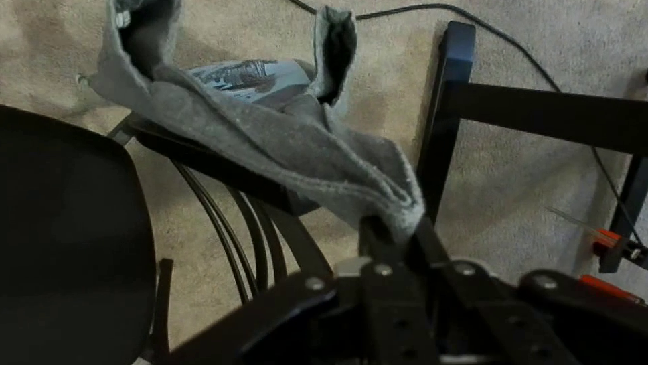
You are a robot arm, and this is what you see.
camera range gap the point at (569, 159) over the point at (416, 297) (metres): 1.41
depth reading for the point at (645, 5) (metres): 1.46
depth at the point at (514, 276) (metres): 1.57
foreground pick, the point at (498, 325) vs the point at (466, 205): point at (498, 325)
the point at (629, 319) distance from viewpoint (metres): 0.11
